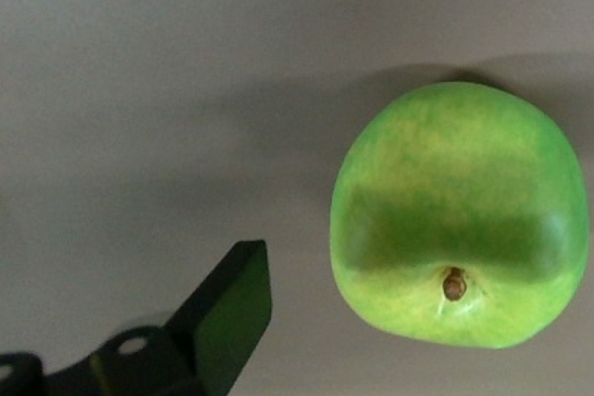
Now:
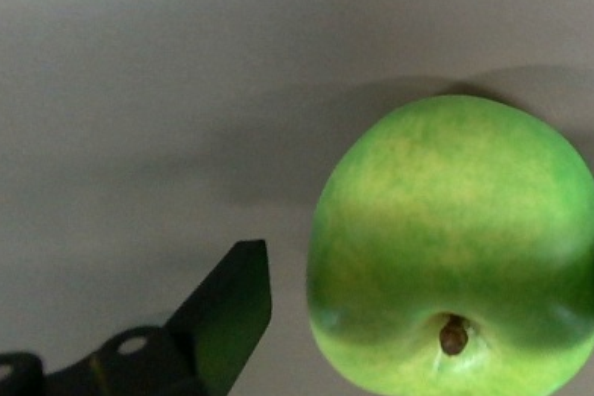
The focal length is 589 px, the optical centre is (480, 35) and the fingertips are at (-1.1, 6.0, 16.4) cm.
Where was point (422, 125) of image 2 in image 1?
[426, 109]
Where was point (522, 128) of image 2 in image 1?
[511, 110]
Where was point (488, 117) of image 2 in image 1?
[483, 102]
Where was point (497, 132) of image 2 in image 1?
[490, 115]
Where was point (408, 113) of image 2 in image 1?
[414, 98]
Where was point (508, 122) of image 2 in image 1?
[500, 105]
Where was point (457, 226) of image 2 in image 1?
[456, 194]
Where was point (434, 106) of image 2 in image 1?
[436, 93]
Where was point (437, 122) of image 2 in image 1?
[439, 106]
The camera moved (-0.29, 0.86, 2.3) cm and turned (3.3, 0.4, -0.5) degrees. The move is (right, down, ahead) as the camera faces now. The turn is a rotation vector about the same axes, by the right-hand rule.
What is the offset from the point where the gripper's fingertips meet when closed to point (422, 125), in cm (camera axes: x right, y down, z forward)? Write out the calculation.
Same point in image 1: (426, 109)
Lens distortion: small
With the camera's turn undone = (426, 109) rotated by (-3.3, -0.4, 0.5) degrees = (421, 143)
Parallax in y = 143 − 125 = 18 px
Pixels from centre = 143 − 35 = 108 px
Depth = (focal length × move down − pixels from centre × move ahead) ÷ parallax = (589 × 0.86 − 108 × 2.3) ÷ 18 = (506.54 − 248.4) ÷ 18 = 258.14 ÷ 18 = 14.3 cm
Right of the camera = (x − centre x) × depth ÷ focal length = (422 − 480) × 14.3 ÷ 589 = -1.4 cm
Down from the camera = (y − centre y) × depth ÷ focal length = (125 − 35) × 14.3 ÷ 589 = 2.2 cm
From the fingertips = (right, down, depth) − fingertips = (-1.4, 2.2, 14.3) − (-1.1, 6.0, 16.4) = (-0.3, -3.8, -2.1) cm
Between the fingers? no
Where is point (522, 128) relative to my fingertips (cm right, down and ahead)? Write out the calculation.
Same point in image 1: (511, 110)
Lens distortion: small
With the camera's turn undone = (511, 110) rotated by (-3.3, -0.4, 0.5) degrees = (506, 145)
Parallax in y = 145 − 128 = 17 px
Pixels from centre = 145 − 35 = 110 px
Depth = (focal length × move down − pixels from centre × move ahead) ÷ parallax = (589 × 0.86 − 110 × 2.3) ÷ 17 = (506.54 − 253) ÷ 17 = 253.54 ÷ 17 = 14.9 cm
Right of the camera = (x − centre x) × depth ÷ focal length = (522 − 480) × 14.9 ÷ 589 = 1.1 cm
Down from the camera = (y − centre y) × depth ÷ focal length = (128 − 35) × 14.9 ÷ 589 = 2.4 cm
From the fingertips = (right, down, depth) − fingertips = (1.1, 2.4, 14.9) − (-1.1, 6.0, 16.4) = (2.2, -3.6, -1.5) cm
Between the fingers? no
